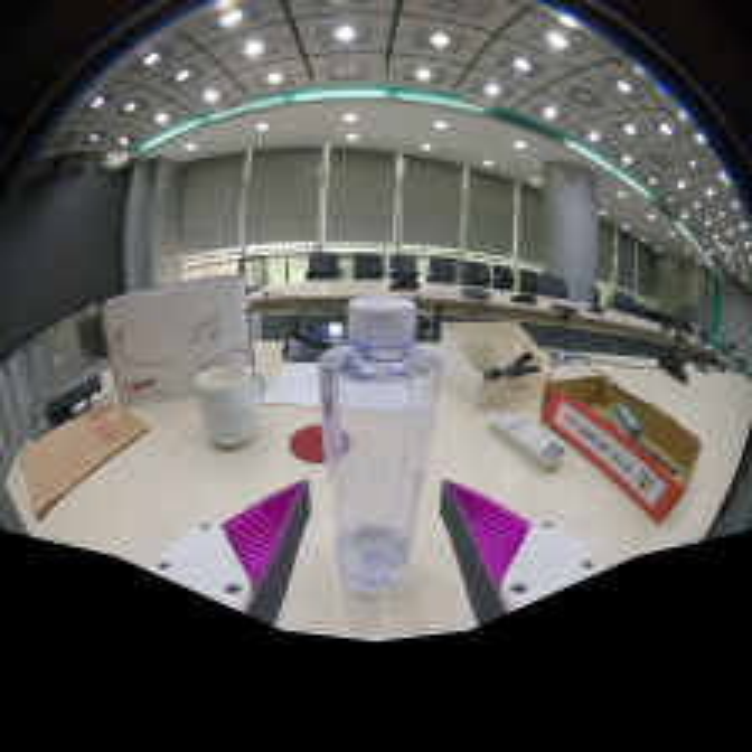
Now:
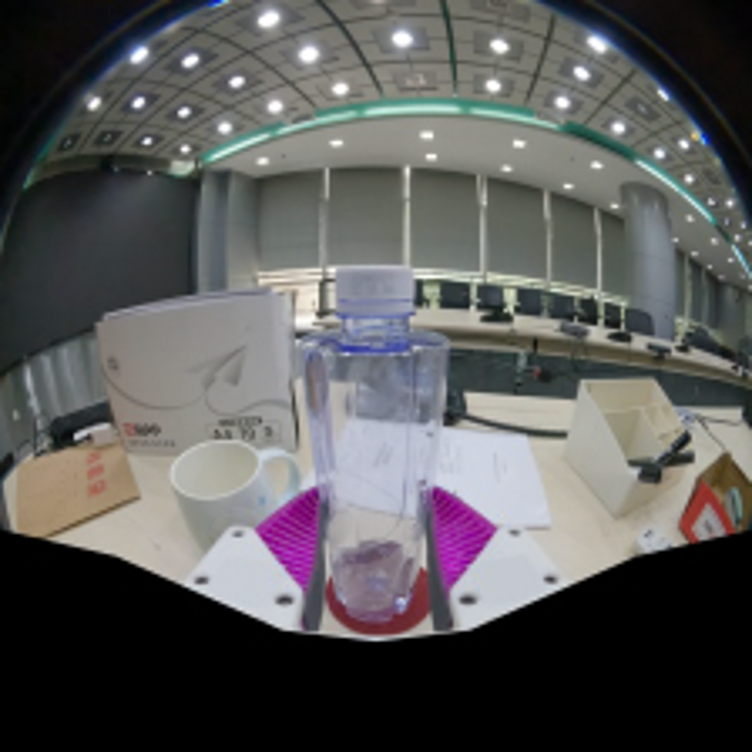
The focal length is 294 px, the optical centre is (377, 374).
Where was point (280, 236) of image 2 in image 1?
[201, 219]
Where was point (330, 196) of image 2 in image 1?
[250, 177]
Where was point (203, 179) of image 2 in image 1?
[134, 169]
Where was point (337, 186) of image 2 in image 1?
[258, 167]
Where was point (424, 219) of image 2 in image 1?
[341, 196]
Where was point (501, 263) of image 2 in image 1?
[415, 234]
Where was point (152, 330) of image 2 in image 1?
[154, 307]
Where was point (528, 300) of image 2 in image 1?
[441, 269]
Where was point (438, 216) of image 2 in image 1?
[354, 192]
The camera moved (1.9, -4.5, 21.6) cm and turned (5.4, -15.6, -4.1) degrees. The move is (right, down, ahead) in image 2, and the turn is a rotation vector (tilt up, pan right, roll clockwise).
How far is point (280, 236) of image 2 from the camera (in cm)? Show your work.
Same point in image 1: (201, 219)
Lens distortion: too large to triangulate
Depth ~ 463.5 cm
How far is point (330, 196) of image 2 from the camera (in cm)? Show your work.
Same point in image 1: (250, 177)
Lens distortion: too large to triangulate
Depth ~ 441.7 cm
